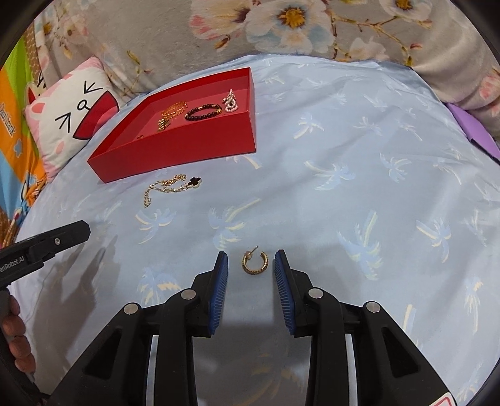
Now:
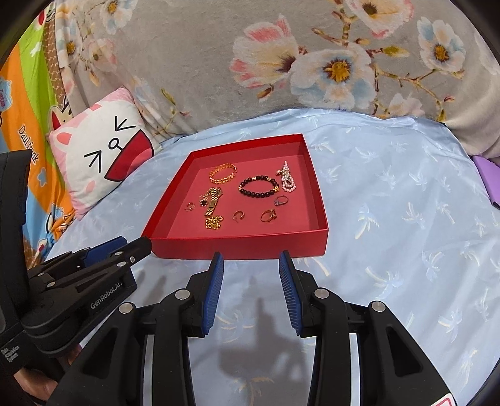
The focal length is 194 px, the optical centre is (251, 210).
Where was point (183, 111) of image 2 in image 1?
[147, 69]
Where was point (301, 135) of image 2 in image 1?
[248, 69]
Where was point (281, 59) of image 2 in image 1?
[236, 11]
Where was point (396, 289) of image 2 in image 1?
[346, 182]
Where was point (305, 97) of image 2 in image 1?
[261, 44]
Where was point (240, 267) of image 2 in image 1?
[169, 172]
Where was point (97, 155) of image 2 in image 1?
[66, 117]
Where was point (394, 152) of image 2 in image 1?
[349, 80]
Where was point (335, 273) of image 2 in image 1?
[266, 166]
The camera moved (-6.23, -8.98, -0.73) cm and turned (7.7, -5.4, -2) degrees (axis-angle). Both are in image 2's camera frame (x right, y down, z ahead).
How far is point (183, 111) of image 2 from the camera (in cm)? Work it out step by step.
Match in image 1: (147, 69)
Lens distortion: too large to triangulate
Depth ≈ 52.3 cm
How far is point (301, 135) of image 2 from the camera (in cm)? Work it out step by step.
Match in image 1: (248, 69)
Lens distortion: too large to triangulate
Depth ≈ 35.2 cm
